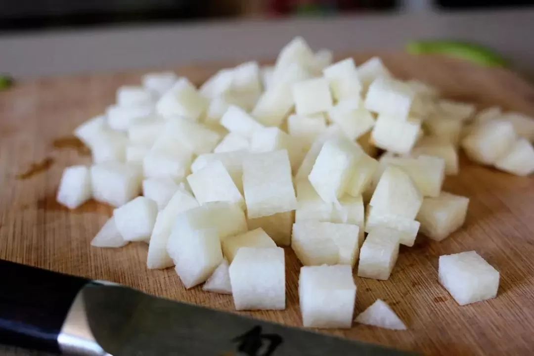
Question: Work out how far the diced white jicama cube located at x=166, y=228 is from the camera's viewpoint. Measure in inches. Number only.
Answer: 8.5

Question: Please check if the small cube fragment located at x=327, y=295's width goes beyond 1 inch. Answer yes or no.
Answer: no

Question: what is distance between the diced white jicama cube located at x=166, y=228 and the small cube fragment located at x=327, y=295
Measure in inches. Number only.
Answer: 2.0

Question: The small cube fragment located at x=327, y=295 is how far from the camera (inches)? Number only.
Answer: 7.5

